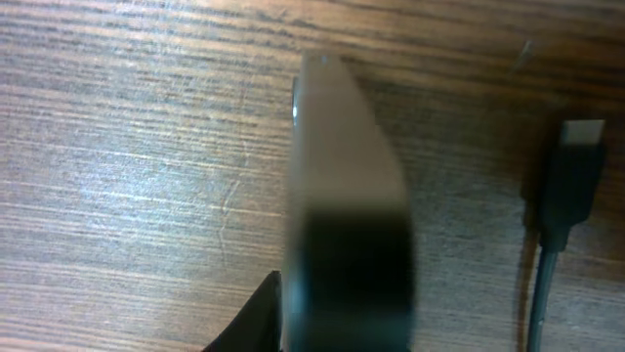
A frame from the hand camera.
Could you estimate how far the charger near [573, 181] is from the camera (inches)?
~3.4 inches

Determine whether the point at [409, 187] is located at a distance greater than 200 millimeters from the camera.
no

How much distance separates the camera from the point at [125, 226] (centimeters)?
~10.8 centimeters

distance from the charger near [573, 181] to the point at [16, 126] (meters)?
~0.160 meters

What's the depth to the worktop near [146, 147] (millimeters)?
~93 millimeters

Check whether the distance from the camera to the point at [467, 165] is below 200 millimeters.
yes

